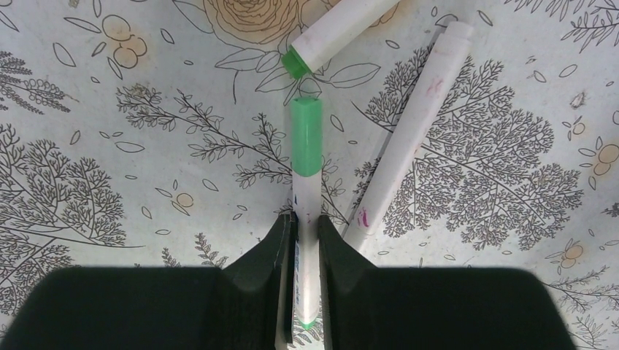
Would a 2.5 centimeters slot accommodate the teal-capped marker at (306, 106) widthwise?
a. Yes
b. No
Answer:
a
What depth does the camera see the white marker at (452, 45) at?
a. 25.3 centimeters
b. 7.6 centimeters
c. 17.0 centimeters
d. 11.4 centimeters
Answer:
d
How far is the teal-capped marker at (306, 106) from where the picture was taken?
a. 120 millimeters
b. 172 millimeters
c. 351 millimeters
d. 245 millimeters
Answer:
a
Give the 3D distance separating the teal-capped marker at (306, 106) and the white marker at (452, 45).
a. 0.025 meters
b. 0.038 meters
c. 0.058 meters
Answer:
c
